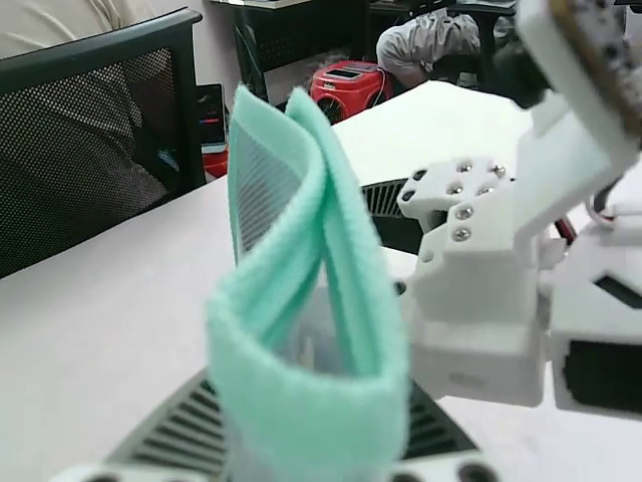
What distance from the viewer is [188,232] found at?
1.477 feet

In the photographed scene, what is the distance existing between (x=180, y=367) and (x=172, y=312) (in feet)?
0.194

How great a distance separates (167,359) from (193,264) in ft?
0.348

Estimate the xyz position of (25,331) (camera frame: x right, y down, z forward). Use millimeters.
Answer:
(-245, 71, 378)

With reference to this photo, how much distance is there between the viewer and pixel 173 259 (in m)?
0.420

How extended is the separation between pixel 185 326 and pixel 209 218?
0.148 meters

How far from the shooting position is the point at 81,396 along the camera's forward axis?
31.3 centimetres

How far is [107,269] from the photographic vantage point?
1.399 ft

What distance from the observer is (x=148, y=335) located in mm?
346

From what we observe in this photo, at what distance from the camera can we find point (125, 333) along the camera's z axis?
0.353 m

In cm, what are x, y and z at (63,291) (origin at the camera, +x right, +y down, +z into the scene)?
(-23.2, 4.1, 41.2)

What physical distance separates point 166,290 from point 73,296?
0.089 meters

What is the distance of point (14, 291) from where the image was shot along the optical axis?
1.399 ft

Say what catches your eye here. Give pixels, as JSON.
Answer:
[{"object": "black mesh chair", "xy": [91, 151]}, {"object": "pouch", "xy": [302, 302]}]

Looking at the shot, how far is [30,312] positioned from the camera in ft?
1.300
